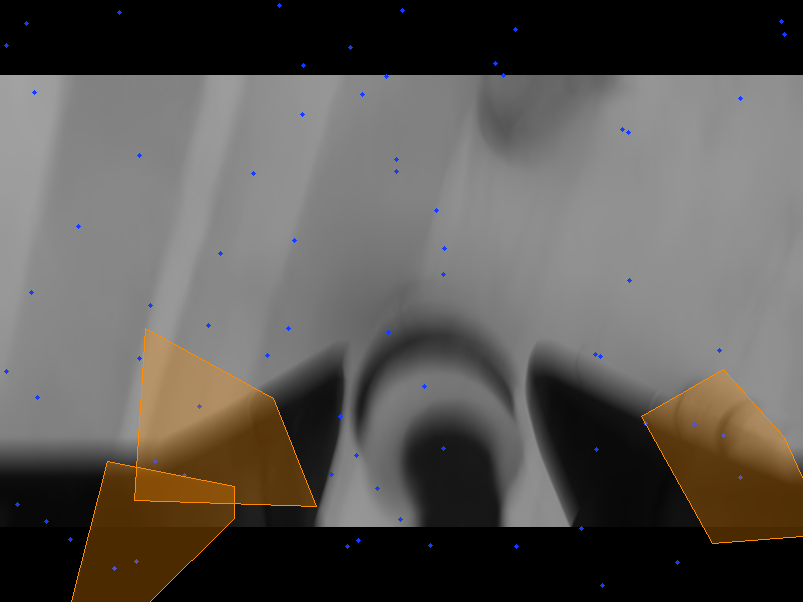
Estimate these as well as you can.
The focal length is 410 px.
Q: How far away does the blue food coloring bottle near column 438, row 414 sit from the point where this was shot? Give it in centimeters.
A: 5.8
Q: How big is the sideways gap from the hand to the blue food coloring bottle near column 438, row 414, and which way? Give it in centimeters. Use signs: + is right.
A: -0.5
